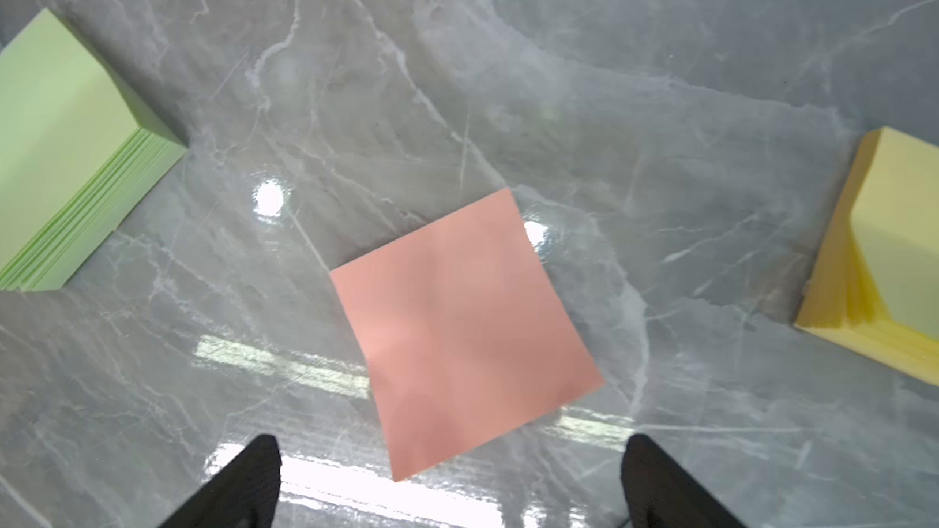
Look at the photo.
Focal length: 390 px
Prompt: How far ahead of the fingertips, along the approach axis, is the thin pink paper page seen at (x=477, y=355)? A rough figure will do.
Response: About 0.05 meters.

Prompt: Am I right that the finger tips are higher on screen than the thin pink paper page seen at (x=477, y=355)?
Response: No.

